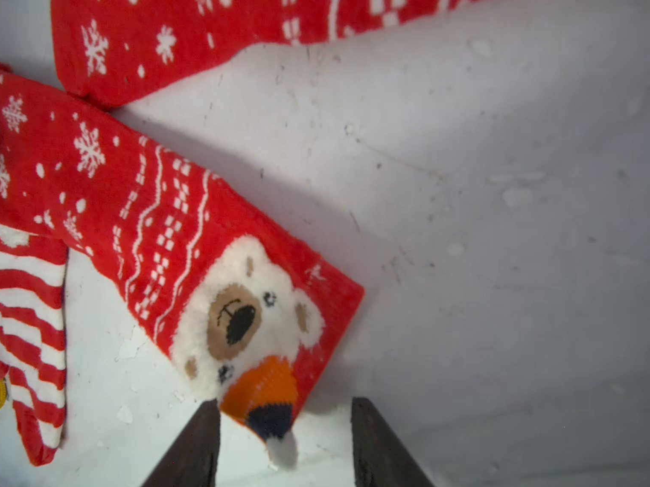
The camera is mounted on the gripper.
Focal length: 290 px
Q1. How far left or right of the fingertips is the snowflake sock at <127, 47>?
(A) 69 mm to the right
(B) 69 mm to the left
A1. B

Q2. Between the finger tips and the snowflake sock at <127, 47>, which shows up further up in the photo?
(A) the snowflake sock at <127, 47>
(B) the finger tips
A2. A

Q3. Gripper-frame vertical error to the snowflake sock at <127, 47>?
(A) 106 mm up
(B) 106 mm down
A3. A

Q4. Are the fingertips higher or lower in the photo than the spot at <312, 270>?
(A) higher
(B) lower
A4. B

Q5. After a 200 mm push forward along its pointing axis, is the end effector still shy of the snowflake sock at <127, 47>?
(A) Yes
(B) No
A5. B

